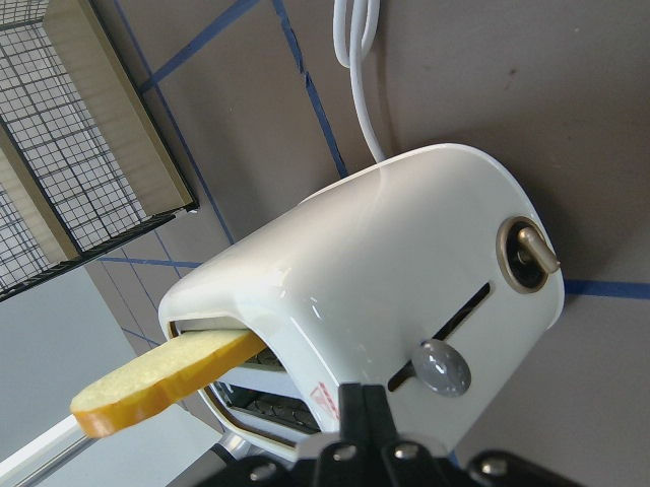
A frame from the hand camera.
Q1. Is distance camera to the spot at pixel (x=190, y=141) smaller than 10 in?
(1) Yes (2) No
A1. (2)

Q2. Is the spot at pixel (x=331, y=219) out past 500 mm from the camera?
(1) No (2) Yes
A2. (1)

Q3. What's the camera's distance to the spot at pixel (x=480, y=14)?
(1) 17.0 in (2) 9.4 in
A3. (2)

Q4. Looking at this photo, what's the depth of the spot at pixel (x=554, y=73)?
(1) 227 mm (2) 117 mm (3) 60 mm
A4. (1)

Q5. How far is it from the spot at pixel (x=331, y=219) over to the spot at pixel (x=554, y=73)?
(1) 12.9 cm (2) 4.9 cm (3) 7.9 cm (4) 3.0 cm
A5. (1)

